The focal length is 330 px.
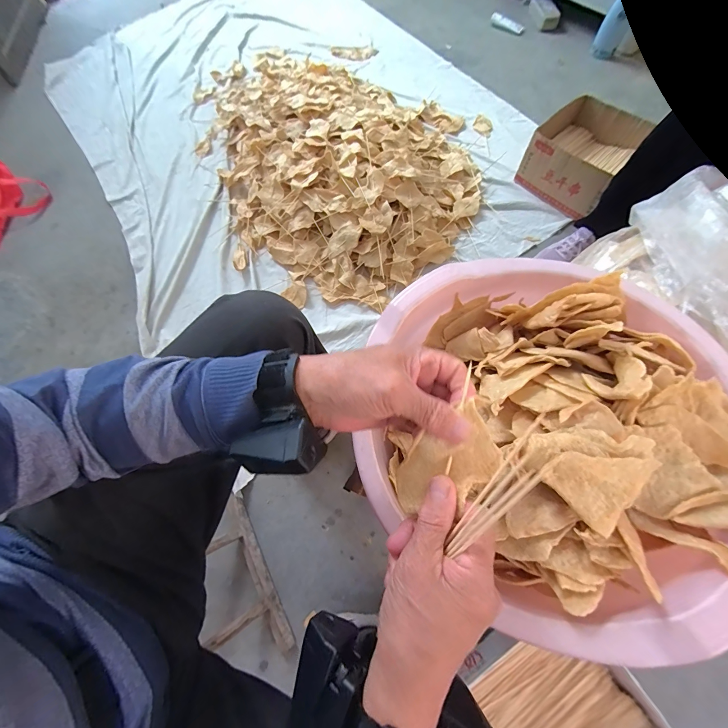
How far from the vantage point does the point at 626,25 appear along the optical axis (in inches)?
43.75

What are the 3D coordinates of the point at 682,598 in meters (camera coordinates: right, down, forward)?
(0.252, 0.185, 0.262)

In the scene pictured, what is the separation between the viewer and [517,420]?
32.3 centimetres

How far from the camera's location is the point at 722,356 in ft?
1.060

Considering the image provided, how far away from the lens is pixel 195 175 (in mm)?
1091

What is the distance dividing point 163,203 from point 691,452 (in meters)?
1.303

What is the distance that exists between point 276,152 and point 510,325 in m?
0.946

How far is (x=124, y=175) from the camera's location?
1066mm

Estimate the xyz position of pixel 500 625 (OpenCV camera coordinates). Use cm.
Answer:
(11.2, 21.5, 27.2)

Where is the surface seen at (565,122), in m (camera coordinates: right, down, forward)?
(0.578, -0.692, 0.949)

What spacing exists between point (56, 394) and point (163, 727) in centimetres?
28.2

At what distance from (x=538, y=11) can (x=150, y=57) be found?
155.8cm

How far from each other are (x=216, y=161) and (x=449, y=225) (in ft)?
2.637

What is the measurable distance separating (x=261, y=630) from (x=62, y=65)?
1.981 m

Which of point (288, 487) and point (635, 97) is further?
point (635, 97)

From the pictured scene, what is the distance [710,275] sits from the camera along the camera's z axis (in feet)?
1.103

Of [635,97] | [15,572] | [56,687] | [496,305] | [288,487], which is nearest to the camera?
[56,687]

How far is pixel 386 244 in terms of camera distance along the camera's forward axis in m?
0.867

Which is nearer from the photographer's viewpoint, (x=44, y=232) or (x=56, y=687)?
(x=56, y=687)

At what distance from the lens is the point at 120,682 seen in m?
0.261

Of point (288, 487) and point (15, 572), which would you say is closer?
point (15, 572)

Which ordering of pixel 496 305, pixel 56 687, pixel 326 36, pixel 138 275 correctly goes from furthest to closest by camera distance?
pixel 326 36, pixel 138 275, pixel 496 305, pixel 56 687

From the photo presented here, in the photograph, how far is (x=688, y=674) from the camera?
0.597 meters
